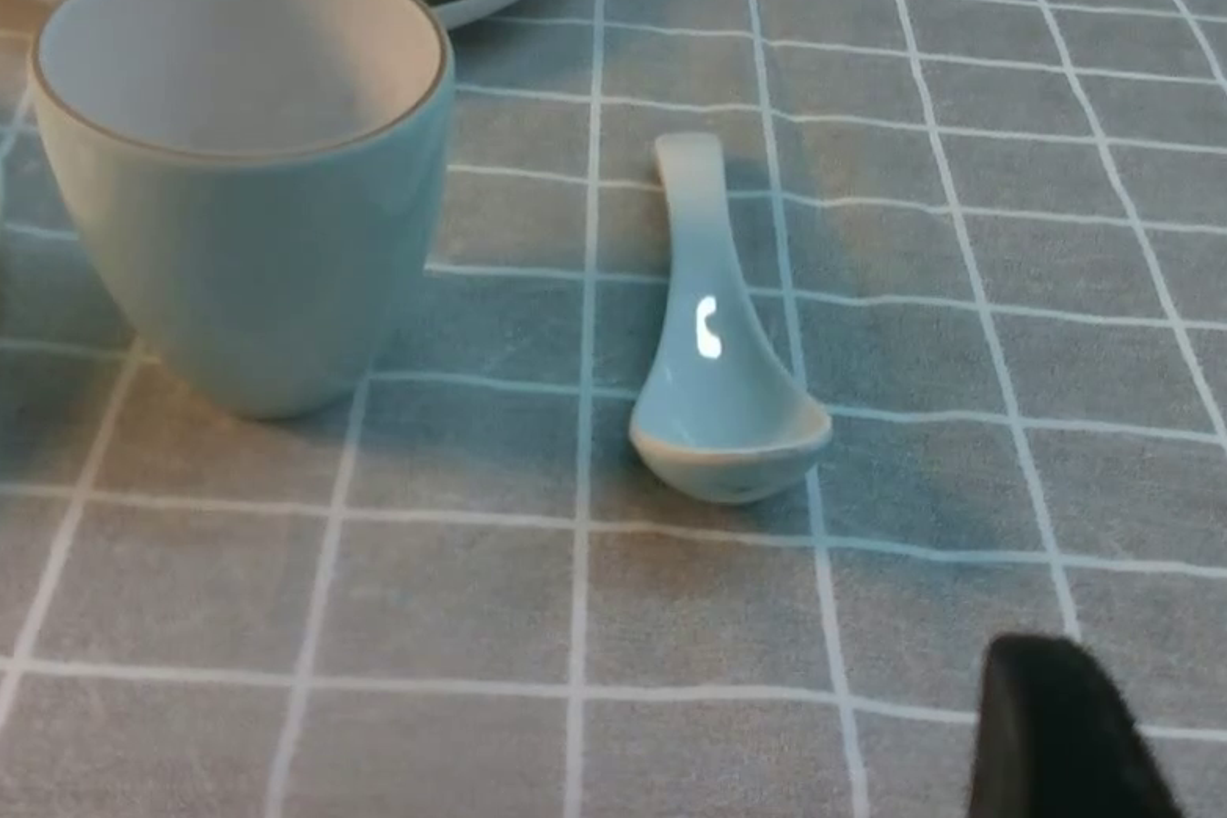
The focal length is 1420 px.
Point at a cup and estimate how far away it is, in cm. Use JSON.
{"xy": [240, 68], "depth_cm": 29.5}
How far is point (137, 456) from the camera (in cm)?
28.6
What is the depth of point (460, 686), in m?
0.257
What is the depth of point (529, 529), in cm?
28.5
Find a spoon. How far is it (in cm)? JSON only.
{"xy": [714, 401], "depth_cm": 30.3}
